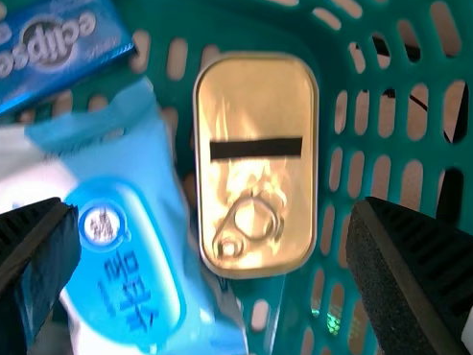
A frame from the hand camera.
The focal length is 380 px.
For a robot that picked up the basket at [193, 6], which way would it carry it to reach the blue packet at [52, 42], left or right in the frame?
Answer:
Left
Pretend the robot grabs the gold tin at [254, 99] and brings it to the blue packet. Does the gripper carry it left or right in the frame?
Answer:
Left
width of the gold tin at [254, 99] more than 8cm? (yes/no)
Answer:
No
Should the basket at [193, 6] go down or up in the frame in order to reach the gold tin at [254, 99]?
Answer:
Down
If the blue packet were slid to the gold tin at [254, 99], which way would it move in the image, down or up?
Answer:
Down
